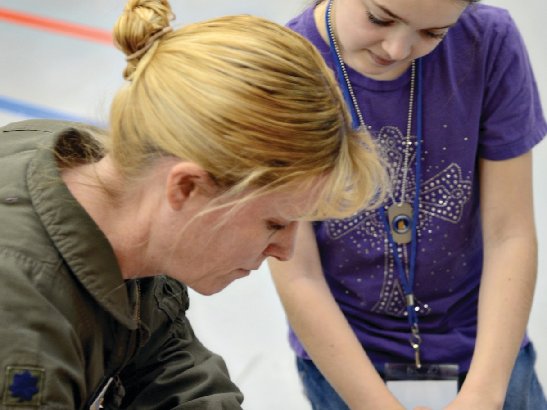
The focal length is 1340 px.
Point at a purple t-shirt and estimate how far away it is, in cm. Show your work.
Location: (449, 184)
Edge pixels: (381, 362), (481, 6)
Span in pixels = sqrt((481 - 381)**2 + (362 - 6)**2) = 370 px
Physical span ~ 35.8 cm
Distance from the camera = focal length * physical span / span in pixels = 1340 * 35.8 / 370 = 129.7 cm
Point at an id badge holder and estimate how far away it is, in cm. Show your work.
Location: (423, 383)
Edge pixels: (385, 380), (458, 387)
Span in pixels = sqrt((458 - 385)**2 + (387 - 380)**2) = 73 px
Physical span ~ 9.0 cm
Distance from the camera = focal length * physical span / span in pixels = 1340 * 9.0 / 73 = 165.2 cm
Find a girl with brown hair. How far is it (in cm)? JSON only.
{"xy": [438, 183], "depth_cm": 129.4}
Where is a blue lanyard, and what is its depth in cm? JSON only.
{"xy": [385, 221], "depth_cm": 130.0}
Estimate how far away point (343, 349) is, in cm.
129.6
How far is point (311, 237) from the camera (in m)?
1.310
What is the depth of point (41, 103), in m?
2.192
